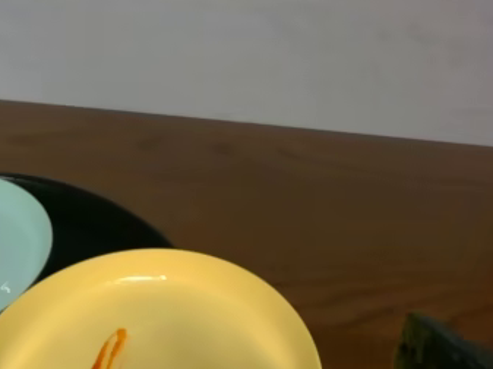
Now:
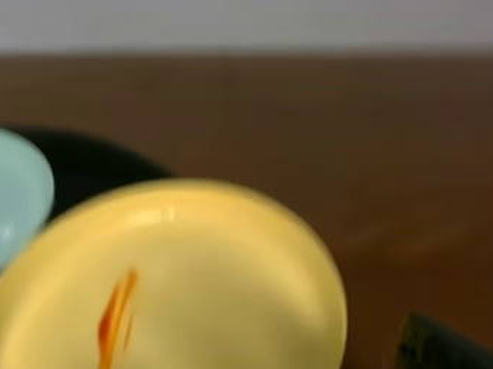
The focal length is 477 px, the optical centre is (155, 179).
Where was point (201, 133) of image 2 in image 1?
[195, 198]
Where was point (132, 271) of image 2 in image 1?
[121, 329]
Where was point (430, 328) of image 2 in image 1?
on the gripper
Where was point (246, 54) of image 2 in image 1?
[242, 125]
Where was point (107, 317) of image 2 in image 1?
out of view
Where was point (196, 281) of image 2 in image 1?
[182, 345]
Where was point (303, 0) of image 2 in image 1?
[299, 81]
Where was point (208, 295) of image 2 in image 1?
[193, 360]
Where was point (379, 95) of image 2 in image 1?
[365, 177]
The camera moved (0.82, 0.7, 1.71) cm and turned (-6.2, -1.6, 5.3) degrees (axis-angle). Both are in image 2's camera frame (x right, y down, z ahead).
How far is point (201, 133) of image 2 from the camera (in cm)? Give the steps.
Same point in image 1: (195, 198)
Lens distortion: small
With the camera's turn undone = (195, 198) rotated by (6.2, 1.6, -5.3) degrees = (208, 142)
Parallax in y = 142 − 133 = 9 px, too small to triangulate
Depth by eye ≈ 43.3 cm
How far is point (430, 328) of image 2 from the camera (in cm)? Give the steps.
Same point in image 1: it moves with the camera, so can't triangulate
Depth by eye ≈ 9.1 cm
